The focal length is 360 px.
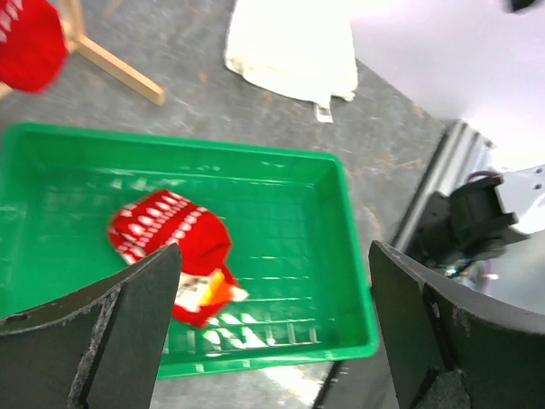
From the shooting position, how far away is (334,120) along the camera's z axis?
57.8 centimetres

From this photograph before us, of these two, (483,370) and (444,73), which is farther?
(444,73)

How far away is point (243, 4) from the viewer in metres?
0.588

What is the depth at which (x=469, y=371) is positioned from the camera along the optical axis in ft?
0.230

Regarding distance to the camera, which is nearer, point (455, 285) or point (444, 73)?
point (455, 285)

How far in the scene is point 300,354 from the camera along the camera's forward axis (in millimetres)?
338

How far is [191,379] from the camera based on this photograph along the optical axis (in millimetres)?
356

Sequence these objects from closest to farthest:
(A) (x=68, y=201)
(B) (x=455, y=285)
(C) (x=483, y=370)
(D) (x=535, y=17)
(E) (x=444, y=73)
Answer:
(C) (x=483, y=370) → (B) (x=455, y=285) → (A) (x=68, y=201) → (D) (x=535, y=17) → (E) (x=444, y=73)

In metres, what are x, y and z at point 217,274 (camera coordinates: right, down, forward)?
(-0.061, 0.078, 0.394)

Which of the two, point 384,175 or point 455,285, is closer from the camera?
point 455,285

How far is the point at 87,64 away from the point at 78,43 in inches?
1.02

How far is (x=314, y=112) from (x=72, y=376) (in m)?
0.544

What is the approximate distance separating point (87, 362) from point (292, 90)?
0.536 meters

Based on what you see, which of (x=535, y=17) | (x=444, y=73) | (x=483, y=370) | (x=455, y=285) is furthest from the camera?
(x=444, y=73)

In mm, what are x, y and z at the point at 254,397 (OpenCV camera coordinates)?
(-19, 202, 366)

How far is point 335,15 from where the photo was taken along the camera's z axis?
2.080ft

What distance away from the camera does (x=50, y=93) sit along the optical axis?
0.443 meters

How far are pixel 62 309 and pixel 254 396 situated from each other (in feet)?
1.102

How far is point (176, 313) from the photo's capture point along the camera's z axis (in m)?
0.370

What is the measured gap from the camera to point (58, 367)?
67mm

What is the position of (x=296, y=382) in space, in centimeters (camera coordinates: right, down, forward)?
(2.6, 19.6, 38.6)

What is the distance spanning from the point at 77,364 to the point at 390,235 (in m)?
0.490

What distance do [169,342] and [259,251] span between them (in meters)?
0.144
